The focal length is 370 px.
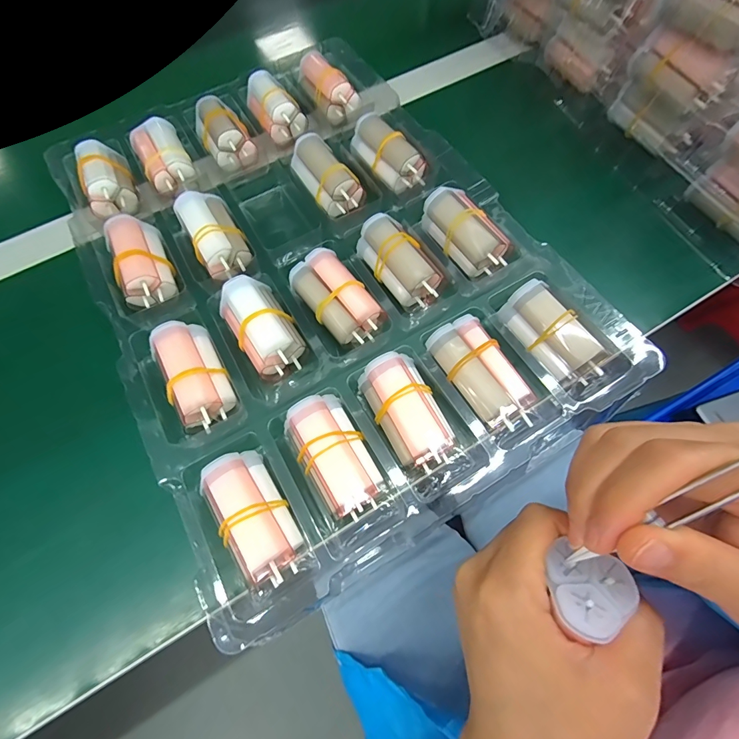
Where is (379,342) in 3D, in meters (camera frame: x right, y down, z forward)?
(0.007, -0.019, 0.257)

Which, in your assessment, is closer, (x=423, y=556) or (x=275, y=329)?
(x=275, y=329)

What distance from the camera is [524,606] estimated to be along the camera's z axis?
0.470ft

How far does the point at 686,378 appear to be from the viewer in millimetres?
973

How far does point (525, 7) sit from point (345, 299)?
369mm

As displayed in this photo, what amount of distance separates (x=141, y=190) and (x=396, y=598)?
1.337 ft

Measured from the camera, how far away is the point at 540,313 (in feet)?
0.736

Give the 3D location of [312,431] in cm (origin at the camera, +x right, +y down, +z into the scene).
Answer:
(-3.1, 3.4, 20.4)

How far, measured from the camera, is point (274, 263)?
282 millimetres

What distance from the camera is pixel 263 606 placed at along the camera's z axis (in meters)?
0.197

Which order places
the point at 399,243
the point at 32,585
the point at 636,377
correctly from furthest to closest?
the point at 32,585
the point at 399,243
the point at 636,377

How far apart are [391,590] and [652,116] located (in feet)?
1.454

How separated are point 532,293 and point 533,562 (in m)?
0.150

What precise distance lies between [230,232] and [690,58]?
336mm

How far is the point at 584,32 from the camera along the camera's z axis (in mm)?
310

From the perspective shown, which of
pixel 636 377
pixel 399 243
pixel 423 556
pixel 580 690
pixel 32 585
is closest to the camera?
pixel 580 690

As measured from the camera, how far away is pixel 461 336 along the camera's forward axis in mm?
223

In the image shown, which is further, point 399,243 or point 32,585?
point 32,585

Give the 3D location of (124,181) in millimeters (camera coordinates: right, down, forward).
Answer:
(-195, -150, 296)

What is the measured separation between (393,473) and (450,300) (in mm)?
128

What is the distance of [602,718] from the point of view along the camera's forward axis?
5.30 inches

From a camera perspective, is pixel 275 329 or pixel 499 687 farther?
pixel 275 329

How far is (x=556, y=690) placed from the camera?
136mm
